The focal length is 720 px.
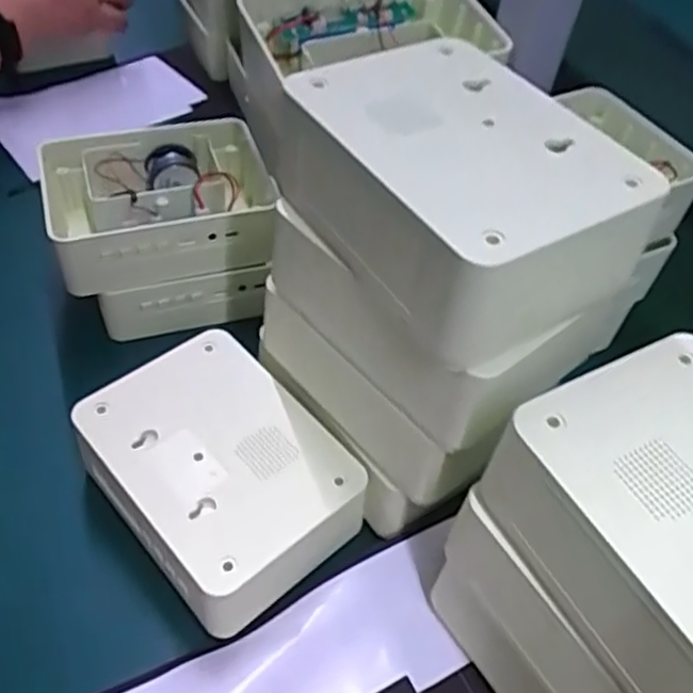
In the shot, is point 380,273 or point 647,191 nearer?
point 647,191

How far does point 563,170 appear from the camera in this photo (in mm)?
283

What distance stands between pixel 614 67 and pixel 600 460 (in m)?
0.551

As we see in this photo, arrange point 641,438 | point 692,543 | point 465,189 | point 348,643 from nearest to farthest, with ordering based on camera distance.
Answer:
point 692,543 < point 641,438 < point 465,189 < point 348,643

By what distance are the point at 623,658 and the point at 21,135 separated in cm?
64.3

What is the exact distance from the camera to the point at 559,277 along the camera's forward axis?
267mm

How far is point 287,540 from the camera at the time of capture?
349 millimetres

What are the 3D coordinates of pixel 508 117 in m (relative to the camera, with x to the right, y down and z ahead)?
(0.067, -0.095, 0.295)

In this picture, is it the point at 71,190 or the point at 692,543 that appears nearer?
the point at 692,543

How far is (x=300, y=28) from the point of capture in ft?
1.414

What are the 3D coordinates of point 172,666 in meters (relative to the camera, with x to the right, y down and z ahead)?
(-0.086, 0.159, 0.358)

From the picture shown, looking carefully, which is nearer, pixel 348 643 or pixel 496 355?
pixel 496 355

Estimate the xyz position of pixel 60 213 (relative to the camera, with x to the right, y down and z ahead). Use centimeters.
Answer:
(-19.4, -9.0, 48.0)

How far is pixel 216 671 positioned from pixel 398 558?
0.357ft

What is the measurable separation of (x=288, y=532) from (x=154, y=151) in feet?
0.926

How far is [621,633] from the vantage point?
256 millimetres

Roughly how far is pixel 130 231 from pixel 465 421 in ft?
0.785

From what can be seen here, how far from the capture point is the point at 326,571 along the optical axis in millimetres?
389

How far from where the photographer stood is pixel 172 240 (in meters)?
0.439

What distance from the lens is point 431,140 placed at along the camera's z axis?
0.291 m

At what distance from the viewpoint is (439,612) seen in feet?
1.254

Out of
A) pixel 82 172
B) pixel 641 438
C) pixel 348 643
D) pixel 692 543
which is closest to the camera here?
pixel 692 543

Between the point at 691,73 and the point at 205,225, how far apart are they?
0.605m
